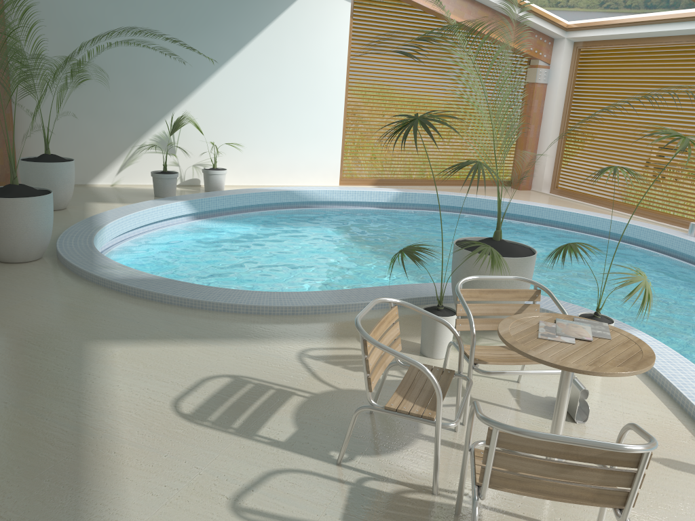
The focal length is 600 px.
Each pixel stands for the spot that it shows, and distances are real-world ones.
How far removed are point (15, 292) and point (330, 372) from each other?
283 cm

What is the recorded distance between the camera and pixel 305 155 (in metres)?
11.1

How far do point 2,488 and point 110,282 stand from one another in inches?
106

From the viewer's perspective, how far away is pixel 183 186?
10.4 metres

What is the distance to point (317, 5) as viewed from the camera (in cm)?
1039

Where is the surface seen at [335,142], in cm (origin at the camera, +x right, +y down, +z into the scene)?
(-22, -220, 1120)

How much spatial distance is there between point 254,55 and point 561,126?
20.8 ft

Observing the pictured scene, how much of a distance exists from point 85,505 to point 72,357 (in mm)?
1520

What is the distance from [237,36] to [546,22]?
5870mm

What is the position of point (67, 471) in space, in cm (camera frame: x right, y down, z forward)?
(-129, 97, 277)

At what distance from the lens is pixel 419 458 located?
120 inches

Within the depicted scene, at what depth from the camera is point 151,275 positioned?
532cm

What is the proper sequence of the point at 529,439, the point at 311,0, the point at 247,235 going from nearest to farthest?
the point at 529,439
the point at 247,235
the point at 311,0

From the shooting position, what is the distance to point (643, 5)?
15.7 metres

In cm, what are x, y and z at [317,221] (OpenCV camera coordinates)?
(-48, -62, 958)

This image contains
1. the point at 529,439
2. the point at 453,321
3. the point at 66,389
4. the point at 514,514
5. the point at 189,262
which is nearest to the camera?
the point at 529,439

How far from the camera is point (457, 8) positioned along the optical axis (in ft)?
36.3

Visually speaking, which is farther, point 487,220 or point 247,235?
point 487,220

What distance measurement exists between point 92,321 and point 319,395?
6.36ft

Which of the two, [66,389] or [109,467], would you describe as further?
[66,389]

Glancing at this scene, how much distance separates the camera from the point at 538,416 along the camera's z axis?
3.55 m

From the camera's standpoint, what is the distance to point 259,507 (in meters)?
2.62

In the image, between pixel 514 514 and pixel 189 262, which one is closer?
pixel 514 514
